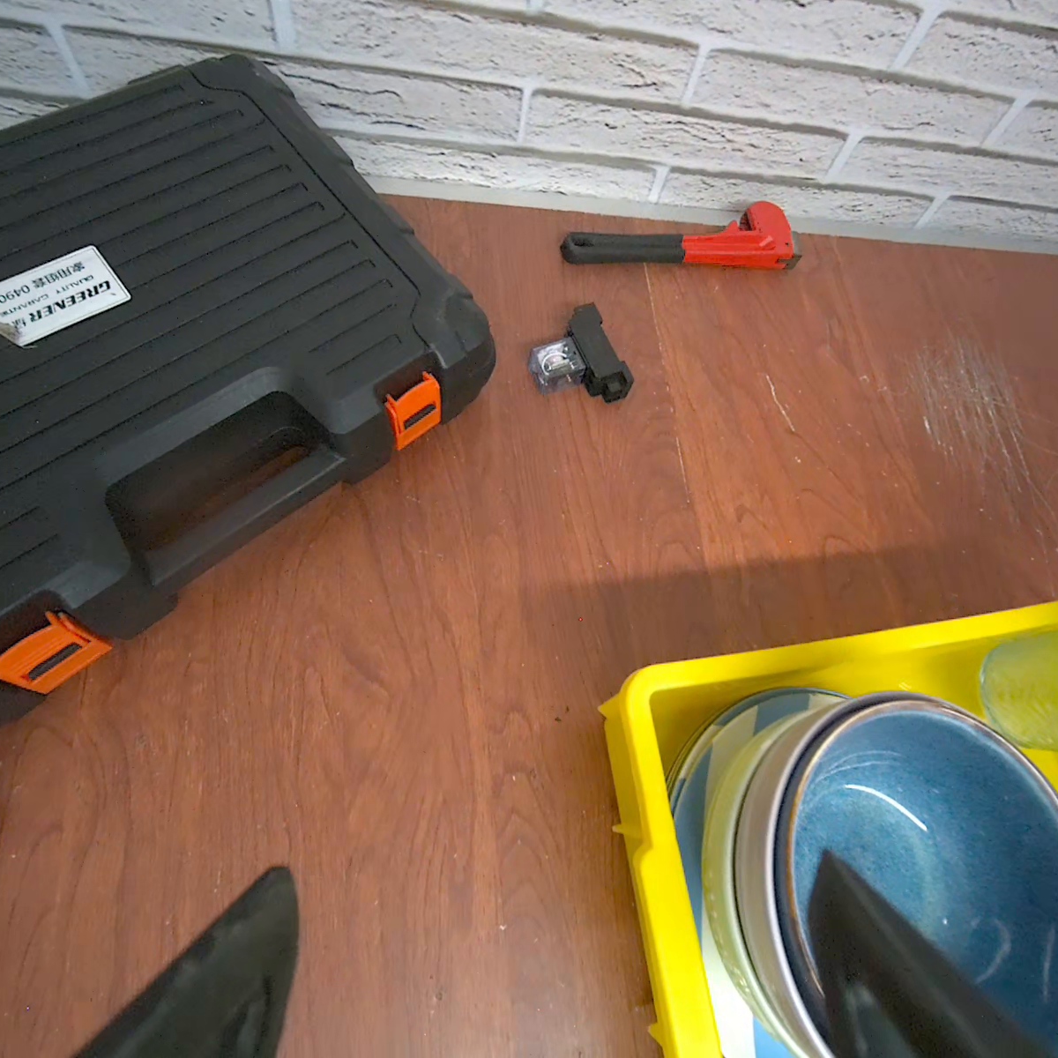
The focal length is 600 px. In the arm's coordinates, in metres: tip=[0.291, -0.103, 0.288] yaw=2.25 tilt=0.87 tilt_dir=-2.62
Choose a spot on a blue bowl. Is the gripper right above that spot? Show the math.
Blue bowl: at (916, 795)
Going straight down, the gripper lands at: (463, 839)
Error right in the picture ≈ 0.221 m
Error up in the picture ≈ 0.019 m
Picture right, in the arm's axes = (cos(yaw), sin(yaw)) = (cos(2.25), sin(2.25)) = (-0.628, 0.778)
Picture up, in the arm's axes = (-sin(yaw), cos(yaw)) = (-0.778, -0.628)
Move = error right · picture right + error up · picture up = 0.221 · (-0.628, 0.778) + 0.019 · (-0.778, -0.628) = (-0.154, 0.160) m
Target = tip + move = (0.291, -0.103) + (-0.154, 0.160) = (0.137, 0.057) m
Distance to move = √((-0.154)² + 0.160²) = 0.222 m
Lined up (within 0.02 m)? 0.222 ≥ 0.02, so no
